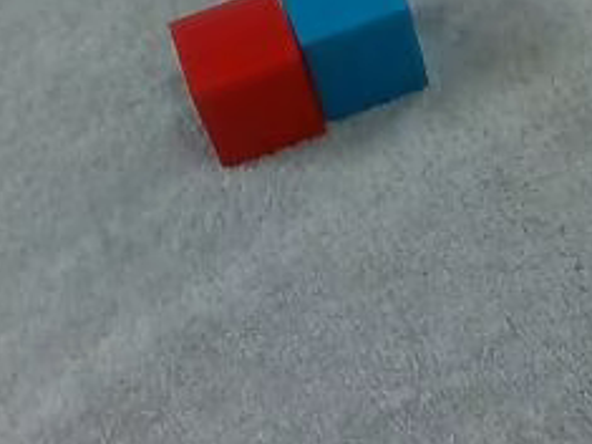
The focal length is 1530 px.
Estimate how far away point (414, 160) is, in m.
0.527
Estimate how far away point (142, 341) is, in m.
0.496
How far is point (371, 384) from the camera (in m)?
0.473
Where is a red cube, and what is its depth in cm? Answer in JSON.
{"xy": [240, 61], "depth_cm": 51.1}
